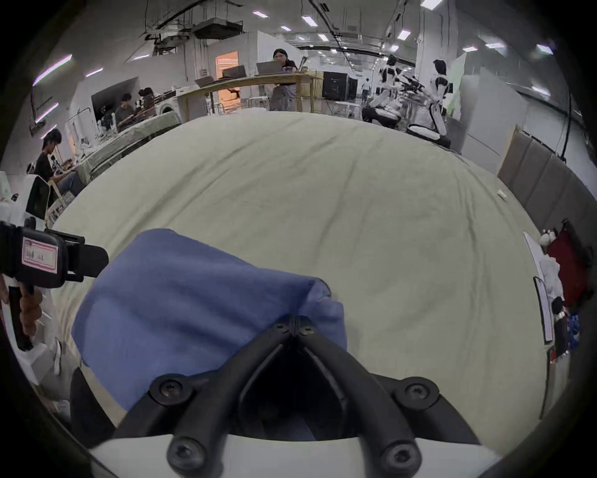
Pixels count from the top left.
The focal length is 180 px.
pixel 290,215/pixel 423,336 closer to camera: Pixel 423,336
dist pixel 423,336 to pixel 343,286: 3.7 inches
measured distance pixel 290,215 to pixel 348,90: 317.0 inches
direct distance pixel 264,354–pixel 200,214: 8.4 inches
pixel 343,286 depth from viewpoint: 6.2 inches
